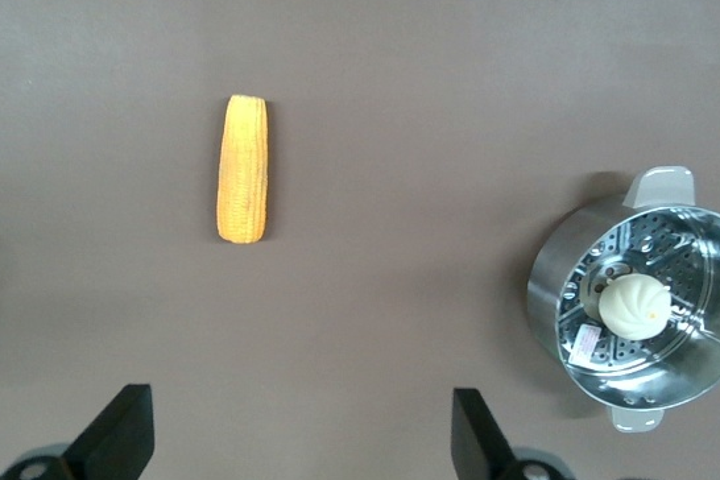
the corn width estimate (cm): 5
the corn seen at x=241, y=176 to the pot seen at x=652, y=232 straight line (cm): 49
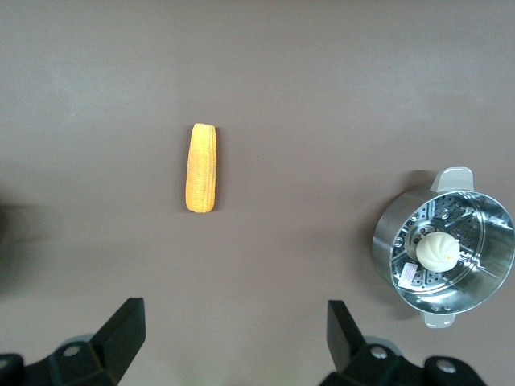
the pot seen at x=447, y=207 to the corn seen at x=201, y=174 straight line (cm): 48
